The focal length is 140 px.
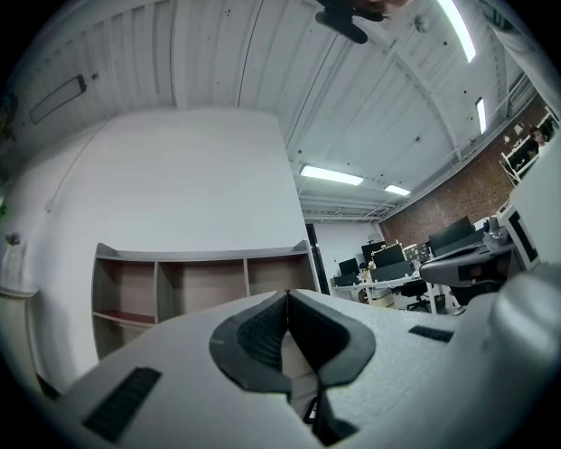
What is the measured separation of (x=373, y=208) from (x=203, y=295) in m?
4.872

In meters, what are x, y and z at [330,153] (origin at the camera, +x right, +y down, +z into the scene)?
(0.808, -1.170, 1.995)

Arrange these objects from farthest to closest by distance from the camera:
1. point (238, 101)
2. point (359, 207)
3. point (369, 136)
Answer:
point (359, 207)
point (369, 136)
point (238, 101)

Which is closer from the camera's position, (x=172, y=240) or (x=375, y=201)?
(x=172, y=240)

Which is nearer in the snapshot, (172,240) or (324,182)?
(172,240)

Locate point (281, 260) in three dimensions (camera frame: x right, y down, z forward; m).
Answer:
(0.004, 0.162, 0.599)

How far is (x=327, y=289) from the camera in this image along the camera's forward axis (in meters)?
3.334

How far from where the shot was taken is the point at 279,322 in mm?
93

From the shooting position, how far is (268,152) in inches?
36.88

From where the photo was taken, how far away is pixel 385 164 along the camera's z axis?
232.3cm

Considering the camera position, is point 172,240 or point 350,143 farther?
point 350,143

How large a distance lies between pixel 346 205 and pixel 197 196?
3652 mm

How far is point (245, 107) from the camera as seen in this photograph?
47.67 inches

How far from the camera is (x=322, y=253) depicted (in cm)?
373.7

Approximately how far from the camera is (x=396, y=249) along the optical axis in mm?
1825

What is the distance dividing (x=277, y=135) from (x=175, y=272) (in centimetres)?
125.3

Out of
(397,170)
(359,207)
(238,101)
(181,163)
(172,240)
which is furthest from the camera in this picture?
(359,207)

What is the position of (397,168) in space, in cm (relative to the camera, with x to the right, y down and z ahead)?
(271.2, -130.8, 244.3)

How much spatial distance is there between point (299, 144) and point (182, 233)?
1884mm

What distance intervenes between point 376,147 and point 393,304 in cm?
306.5

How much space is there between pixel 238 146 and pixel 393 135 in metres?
2.528

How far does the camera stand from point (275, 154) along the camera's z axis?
3.128 feet

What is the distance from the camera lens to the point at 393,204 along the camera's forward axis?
4009 millimetres
